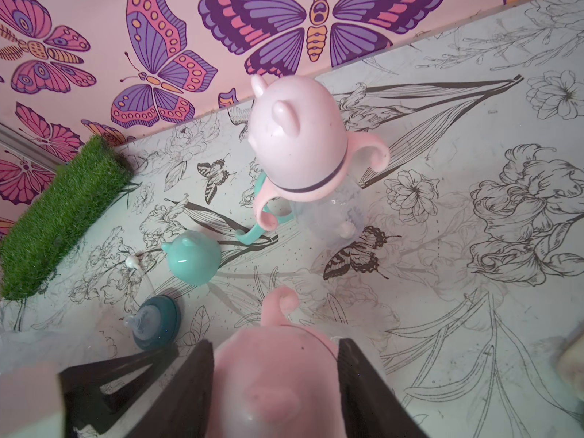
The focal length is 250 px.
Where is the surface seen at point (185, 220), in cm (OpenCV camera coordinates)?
(-17.9, 0.2, 40.0)

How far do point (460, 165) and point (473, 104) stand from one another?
3.33 inches

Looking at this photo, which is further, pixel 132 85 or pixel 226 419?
pixel 132 85

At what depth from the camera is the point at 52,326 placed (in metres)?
0.407

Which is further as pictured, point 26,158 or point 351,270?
point 26,158

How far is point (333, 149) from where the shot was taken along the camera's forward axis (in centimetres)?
16.3

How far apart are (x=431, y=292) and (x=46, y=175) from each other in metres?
0.965

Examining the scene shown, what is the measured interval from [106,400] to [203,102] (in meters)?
0.496

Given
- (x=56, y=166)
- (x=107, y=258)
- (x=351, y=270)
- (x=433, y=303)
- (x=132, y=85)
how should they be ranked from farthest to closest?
(x=56, y=166) > (x=132, y=85) > (x=107, y=258) > (x=351, y=270) > (x=433, y=303)

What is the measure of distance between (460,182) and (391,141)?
92 millimetres

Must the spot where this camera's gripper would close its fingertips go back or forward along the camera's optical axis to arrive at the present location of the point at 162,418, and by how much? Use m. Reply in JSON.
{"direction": "back", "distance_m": 0.036}

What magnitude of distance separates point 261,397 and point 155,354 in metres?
0.166

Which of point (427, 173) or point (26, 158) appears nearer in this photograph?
point (427, 173)

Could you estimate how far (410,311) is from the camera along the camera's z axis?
0.246 m

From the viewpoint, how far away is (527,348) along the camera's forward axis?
0.210 m

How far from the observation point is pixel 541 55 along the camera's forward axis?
12.09 inches

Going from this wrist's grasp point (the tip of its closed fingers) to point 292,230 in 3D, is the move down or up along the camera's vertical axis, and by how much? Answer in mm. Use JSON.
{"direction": "up", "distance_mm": 35}

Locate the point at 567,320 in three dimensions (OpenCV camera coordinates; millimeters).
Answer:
(214, 74, 210)

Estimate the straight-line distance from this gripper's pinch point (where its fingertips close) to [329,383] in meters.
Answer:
0.023

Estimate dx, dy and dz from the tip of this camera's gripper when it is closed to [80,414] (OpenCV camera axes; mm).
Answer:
(-148, 84, 75)

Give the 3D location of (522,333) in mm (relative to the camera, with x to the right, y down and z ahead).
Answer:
(185, 86, 215)

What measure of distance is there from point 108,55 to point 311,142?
514 millimetres

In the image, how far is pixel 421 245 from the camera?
26.6 centimetres

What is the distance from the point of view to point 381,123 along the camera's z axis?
34.5cm

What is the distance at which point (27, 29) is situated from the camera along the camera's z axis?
39.2 centimetres

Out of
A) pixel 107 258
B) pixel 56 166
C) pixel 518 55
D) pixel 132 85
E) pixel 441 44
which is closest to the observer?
pixel 518 55

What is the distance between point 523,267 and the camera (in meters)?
0.231
